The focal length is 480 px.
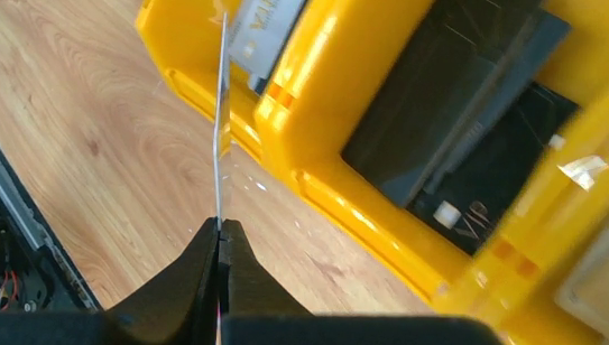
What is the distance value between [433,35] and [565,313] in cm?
14.9

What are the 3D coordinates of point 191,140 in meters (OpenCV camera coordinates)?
(-0.090, -0.025, 0.372)

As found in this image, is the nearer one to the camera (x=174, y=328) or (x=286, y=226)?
(x=174, y=328)

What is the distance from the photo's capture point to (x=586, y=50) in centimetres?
23.4

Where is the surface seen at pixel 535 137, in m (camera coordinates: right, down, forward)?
(0.107, -0.017, 0.240)

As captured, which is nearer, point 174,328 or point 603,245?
point 174,328

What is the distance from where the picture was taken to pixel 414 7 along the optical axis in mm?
256

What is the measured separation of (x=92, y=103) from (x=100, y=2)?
0.094 meters

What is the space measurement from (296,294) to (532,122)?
17.6 cm

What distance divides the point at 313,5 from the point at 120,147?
263mm

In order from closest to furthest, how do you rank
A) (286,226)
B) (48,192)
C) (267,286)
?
(267,286)
(286,226)
(48,192)

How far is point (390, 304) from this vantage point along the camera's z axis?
0.293 metres

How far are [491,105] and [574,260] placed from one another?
0.080m

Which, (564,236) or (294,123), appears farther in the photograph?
(294,123)

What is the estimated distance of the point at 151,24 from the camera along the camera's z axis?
286 mm

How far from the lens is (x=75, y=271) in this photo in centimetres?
47.4

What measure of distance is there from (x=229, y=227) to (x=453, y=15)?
184mm

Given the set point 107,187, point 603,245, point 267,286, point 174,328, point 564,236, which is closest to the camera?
point 174,328

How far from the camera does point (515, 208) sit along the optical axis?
185mm

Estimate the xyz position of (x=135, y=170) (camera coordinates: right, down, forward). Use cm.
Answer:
(-14.8, -0.2, 40.7)

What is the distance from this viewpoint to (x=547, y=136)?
0.781 ft

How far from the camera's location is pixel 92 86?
1.431ft

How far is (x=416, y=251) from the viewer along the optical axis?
9.54 inches
